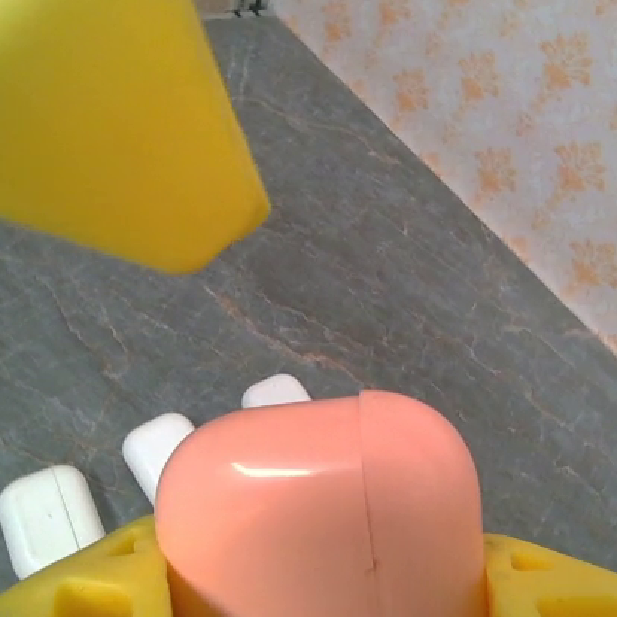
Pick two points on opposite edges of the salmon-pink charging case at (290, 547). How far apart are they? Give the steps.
Real size ≈ 4.1 cm
Endpoints: (161, 547), (482, 547)
Size in the image = 482 - 161 = 321 px
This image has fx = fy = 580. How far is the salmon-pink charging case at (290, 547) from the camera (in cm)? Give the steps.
Distance from the camera = focal length × real size / size in the image = 580 × 4.1 / 321 = 7.4 cm
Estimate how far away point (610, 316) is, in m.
0.579
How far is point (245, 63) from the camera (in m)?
0.656
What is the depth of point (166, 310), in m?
0.425
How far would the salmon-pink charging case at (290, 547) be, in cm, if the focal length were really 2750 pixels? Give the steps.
Distance from the camera = focal length × real size / size in the image = 2750 × 4.1 / 321 = 35.1 cm
